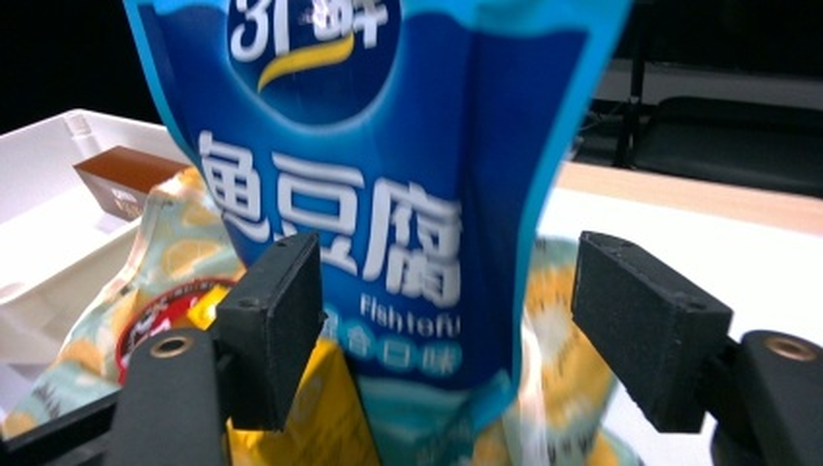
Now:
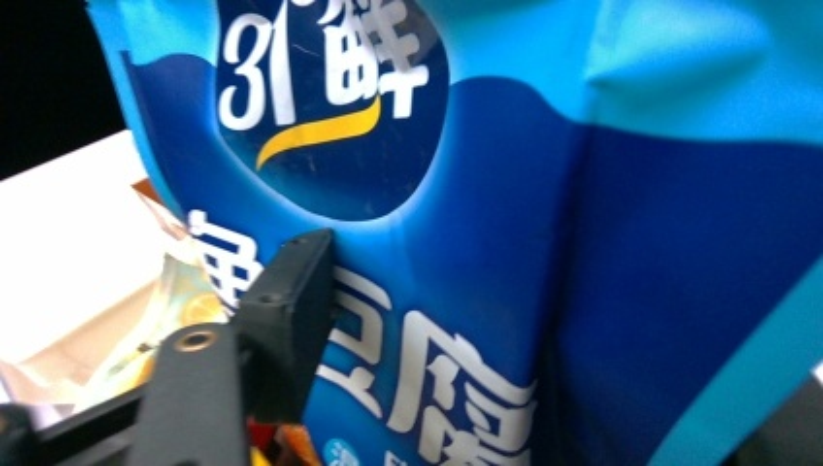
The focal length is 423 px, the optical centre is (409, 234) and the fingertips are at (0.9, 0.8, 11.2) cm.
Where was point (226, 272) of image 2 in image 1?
[228, 184]
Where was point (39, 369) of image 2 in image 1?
[20, 316]
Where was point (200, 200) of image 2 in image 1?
[207, 123]
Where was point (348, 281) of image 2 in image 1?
[329, 177]
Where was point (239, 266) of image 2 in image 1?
[240, 178]
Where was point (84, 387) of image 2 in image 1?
[62, 337]
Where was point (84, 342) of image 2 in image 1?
[64, 292]
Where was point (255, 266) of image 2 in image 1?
[253, 177]
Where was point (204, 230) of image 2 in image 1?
[210, 149]
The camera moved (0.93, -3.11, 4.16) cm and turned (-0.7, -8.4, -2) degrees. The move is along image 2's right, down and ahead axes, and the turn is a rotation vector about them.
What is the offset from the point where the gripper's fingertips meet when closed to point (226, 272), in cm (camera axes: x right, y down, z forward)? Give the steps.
In image 1: (228, 184)
Lens distortion: small
Corrected for the turn = (228, 184) rotated by (0.7, 8.4, 2) degrees = (299, 176)
Disparity in y = 176 − 272 = -96 px
Pixels from centre = 176 − 234 = -58 px
Depth = (focal length × move down − pixels from centre × move ahead) / disparity = (423 × (-3.11) − (-58) × 4.16) / (-96) = (-1315.53 − (-241.28)) / (-96) = -1074.25 / (-96) = 11.2 cm
Right of the camera = (x − centre x) × depth / focal length = (226 − 409) × 11.2 / 423 = -4.8 cm
Down from the camera = (y − centre y) × depth / focal length = (272 − 234) × 11.2 / 423 = 1.0 cm
From the fingertips = (right, down, depth) − fingertips = (-4.8, 1.0, 11.2) − (0.9, 0.8, 11.2) = (-5.7, 0.2, 0.0) cm
Would closing now pinch that exact spot? no
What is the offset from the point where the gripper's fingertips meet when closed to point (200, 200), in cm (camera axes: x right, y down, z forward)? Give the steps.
In image 1: (207, 123)
Lens distortion: small
Corrected for the turn = (207, 123) rotated by (0.7, 8.4, 2) degrees = (282, 118)
Disparity in x = 282 − 200 = 82 px
Pixels from centre = 282 − 409 = -127 px
Depth = (focal length × move right − pixels from centre × move ahead) / disparity = (423 × 0.93 − (-127) × 4.16) / 82 = (393.39 − (-528.32)) / 82 = 921.71 / 82 = 11.2 cm
Right of the camera = (x − centre x) × depth / focal length = (200 − 409) × 11.2 / 423 = -5.5 cm
Down from the camera = (y − centre y) × depth / focal length = (200 − 234) × 11.2 / 423 = -0.9 cm
From the fingertips = (right, down, depth) − fingertips = (-5.5, -0.9, 11.2) − (0.9, 0.8, 11.2) = (-6.4, -1.7, 0.0) cm
Would closing now pinch that exact spot? no
